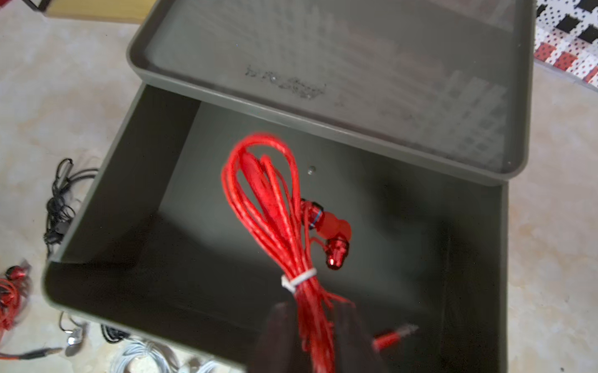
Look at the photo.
Between the spot at (71,90) and the spot at (377,88), which is at greater depth?
Answer: spot at (71,90)
Determine the additional camera distance of the spot at (549,295) over the spot at (248,83). Answer in mm. A rough figure will do. Number only.
Answer: 158
Check whether the distance from the camera to the spot at (360,108) exceeds 300 mm.
Answer: no
So which is further, the spot at (137,208) or the spot at (544,336)?
Answer: spot at (544,336)
